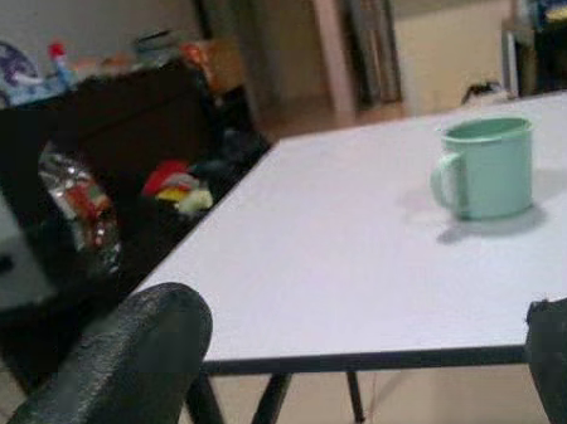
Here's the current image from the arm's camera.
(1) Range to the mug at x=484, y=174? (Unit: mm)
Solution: 452 mm.
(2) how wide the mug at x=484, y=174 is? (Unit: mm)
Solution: 84 mm.
